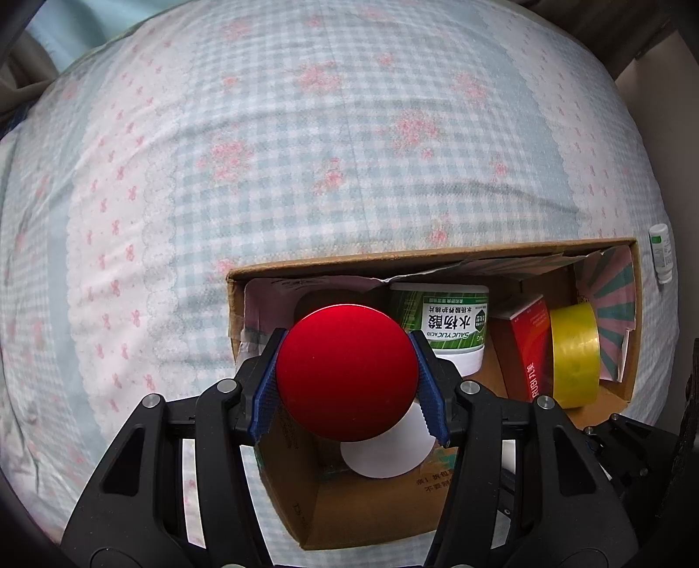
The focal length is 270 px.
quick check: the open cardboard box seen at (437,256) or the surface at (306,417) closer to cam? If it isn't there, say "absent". surface at (306,417)
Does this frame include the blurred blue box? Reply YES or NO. NO
